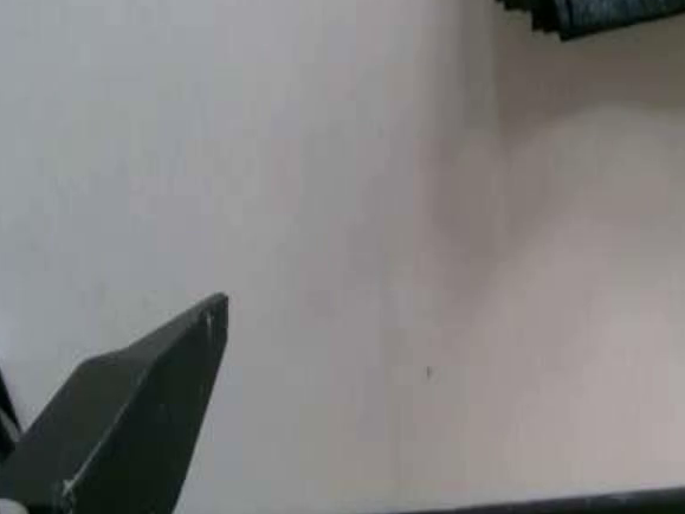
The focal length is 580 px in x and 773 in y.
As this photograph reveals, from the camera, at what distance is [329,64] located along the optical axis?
0.404 metres

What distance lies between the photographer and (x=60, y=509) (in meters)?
0.075

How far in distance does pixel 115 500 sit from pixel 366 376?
40.3 centimetres

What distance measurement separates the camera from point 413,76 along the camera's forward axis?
0.400 metres

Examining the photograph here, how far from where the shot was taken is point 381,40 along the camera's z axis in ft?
1.298

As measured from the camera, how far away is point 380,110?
410 millimetres

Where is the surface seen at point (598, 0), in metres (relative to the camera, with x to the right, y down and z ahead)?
(0.139, -0.105, 0.304)

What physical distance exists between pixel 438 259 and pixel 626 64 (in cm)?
16.8

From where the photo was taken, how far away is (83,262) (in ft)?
1.563

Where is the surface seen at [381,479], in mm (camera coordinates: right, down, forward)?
(36, 151, 515)

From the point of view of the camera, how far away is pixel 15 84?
436 mm

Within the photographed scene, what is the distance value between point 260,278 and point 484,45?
213 mm

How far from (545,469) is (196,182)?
0.344m

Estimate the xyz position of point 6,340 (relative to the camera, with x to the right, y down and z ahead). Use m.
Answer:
(-0.274, 0.052, 0.507)

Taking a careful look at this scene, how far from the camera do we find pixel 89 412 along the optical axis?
90 millimetres

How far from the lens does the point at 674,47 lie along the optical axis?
37.1cm

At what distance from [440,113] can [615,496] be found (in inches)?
12.26

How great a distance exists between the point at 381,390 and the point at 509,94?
0.683ft
